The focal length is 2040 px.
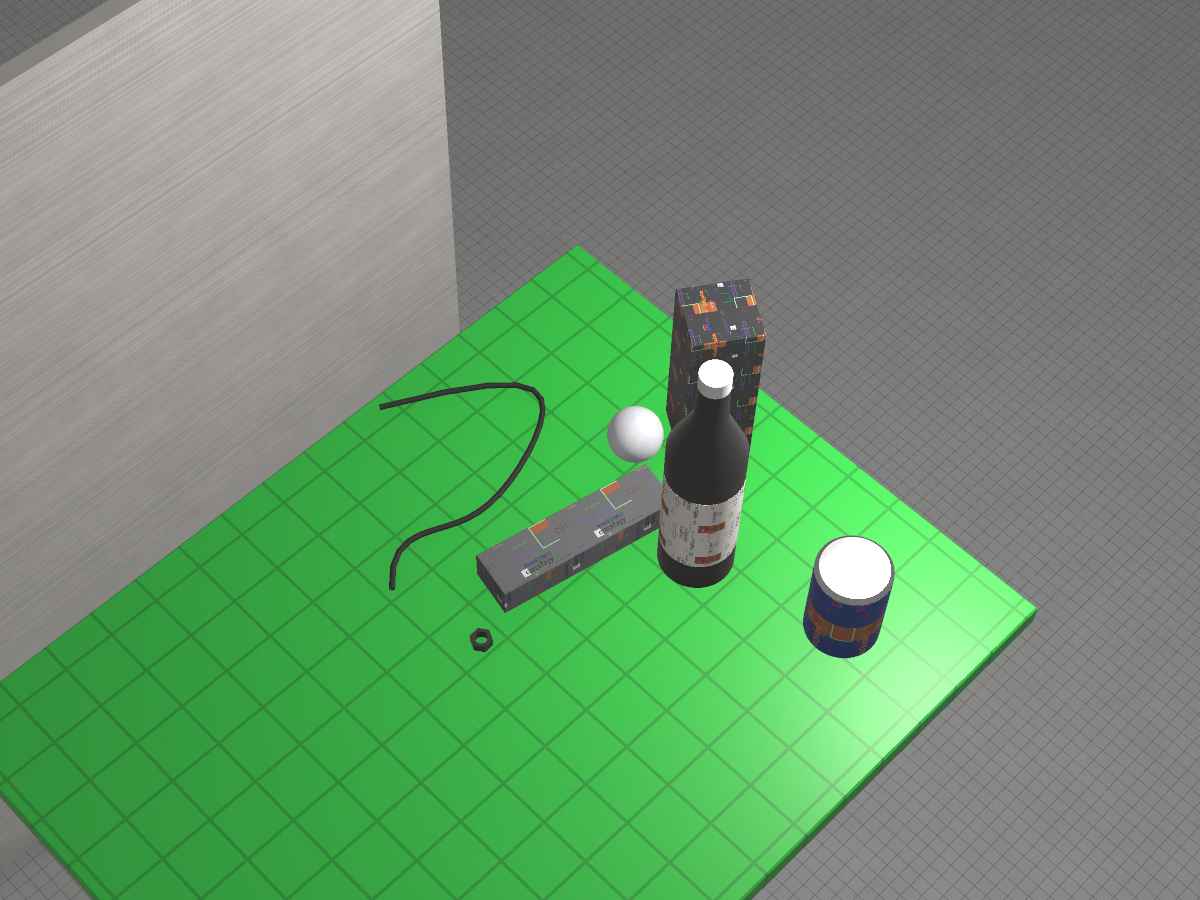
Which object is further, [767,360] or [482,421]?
[767,360]

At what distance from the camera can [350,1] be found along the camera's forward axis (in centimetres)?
203.3

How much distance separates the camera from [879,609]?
1875 millimetres

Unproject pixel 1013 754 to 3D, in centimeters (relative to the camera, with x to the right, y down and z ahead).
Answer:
(55.1, 40.5, 272.1)

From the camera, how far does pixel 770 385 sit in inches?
120.11

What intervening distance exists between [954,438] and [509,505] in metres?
1.153

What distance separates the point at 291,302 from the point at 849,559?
757 mm

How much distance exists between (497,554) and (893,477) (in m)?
1.138

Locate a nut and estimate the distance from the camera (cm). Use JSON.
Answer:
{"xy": [478, 634], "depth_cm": 194.0}

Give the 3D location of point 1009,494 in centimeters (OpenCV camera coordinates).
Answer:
(59.1, 6.4, 295.1)

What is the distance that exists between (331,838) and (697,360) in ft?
1.806

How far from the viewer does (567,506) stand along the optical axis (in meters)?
1.987

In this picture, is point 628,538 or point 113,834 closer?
point 113,834

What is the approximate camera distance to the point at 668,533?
1925 millimetres

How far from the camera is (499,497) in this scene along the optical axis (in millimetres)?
2030

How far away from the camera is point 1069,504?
2.943m

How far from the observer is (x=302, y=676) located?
191.9 centimetres

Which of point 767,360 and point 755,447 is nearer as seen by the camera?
point 755,447

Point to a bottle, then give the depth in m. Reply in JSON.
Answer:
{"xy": [703, 485], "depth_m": 1.829}
